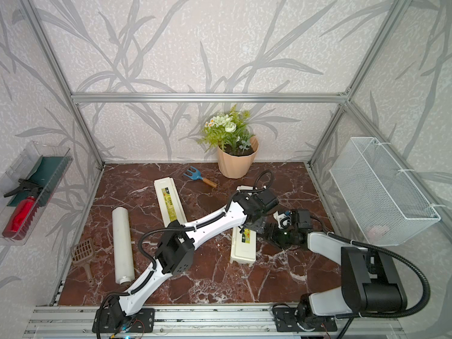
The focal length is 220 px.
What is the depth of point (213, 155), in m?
1.25
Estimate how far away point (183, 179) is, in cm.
115.6
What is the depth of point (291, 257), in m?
0.89
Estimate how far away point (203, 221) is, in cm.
58.3
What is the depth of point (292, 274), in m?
0.85
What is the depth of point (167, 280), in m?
0.84
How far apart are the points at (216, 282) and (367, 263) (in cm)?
49.6
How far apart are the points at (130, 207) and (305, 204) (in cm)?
83.1
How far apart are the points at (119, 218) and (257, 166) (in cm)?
75.3
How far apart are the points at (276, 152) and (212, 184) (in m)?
0.42
